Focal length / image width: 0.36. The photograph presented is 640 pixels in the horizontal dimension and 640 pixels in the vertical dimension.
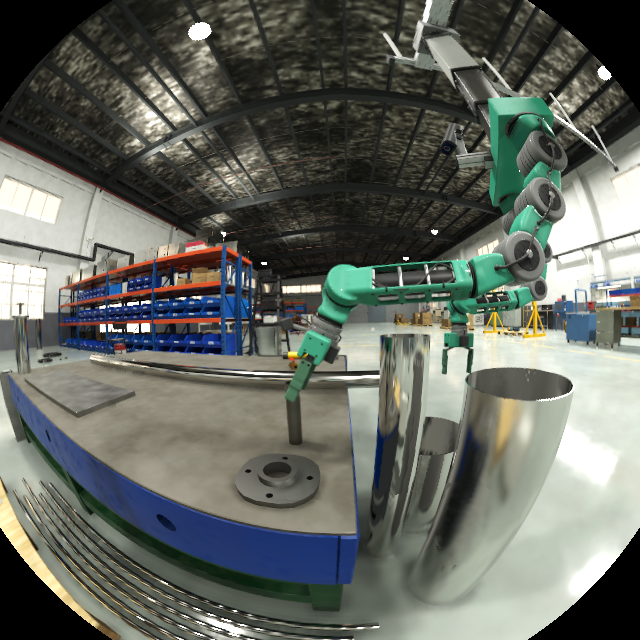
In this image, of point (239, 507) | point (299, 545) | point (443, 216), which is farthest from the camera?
point (443, 216)

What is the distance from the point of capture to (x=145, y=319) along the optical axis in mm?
3640

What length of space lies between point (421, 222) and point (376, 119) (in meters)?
10.06

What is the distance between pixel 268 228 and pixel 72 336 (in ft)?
46.77

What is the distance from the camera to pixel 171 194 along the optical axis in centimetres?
881.3

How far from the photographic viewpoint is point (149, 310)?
3.63 metres

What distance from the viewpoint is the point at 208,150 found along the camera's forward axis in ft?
21.64

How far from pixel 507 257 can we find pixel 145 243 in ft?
44.29

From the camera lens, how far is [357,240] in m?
19.53

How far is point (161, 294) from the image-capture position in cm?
415.7

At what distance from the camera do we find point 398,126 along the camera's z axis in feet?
19.45

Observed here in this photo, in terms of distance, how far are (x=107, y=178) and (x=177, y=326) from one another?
9.40 meters

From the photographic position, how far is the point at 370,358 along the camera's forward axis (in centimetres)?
402.9

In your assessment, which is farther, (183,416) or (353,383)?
(353,383)

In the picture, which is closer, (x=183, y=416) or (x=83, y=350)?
(x=183, y=416)

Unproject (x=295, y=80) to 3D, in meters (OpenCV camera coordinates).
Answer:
(-0.719, -7.027, 4.075)

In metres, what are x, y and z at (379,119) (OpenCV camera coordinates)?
(2.101, -7.078, 5.740)

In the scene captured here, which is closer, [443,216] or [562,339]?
[562,339]

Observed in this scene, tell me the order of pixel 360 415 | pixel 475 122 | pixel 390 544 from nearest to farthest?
pixel 390 544
pixel 360 415
pixel 475 122

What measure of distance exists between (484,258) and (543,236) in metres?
0.16

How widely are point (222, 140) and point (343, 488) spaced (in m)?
9.62

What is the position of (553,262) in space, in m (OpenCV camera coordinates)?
(10.754, -2.648, 6.407)

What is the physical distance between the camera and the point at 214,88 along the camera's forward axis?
12.283ft
